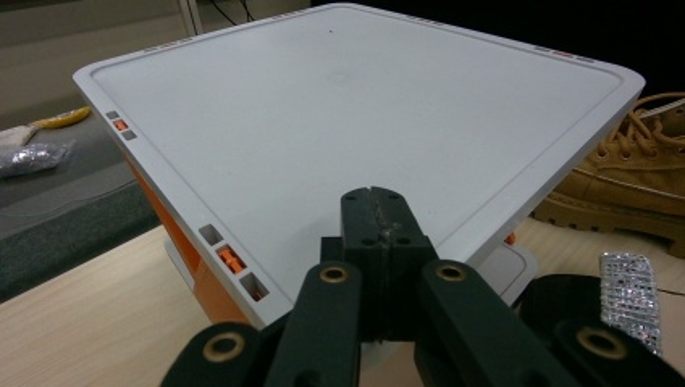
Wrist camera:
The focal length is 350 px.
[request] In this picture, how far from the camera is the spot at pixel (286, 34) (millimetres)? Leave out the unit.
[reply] 271
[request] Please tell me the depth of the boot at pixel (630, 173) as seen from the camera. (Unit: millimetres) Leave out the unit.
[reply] 292
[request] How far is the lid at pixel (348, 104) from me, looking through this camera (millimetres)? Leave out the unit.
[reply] 185
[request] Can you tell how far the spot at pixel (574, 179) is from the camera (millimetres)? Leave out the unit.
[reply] 315
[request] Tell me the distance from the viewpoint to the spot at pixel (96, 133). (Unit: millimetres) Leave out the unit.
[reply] 1736
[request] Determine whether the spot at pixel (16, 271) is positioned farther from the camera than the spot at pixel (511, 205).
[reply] yes
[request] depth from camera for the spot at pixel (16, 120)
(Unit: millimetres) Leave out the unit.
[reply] 1147
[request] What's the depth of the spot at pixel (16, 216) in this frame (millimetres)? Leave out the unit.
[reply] 1296
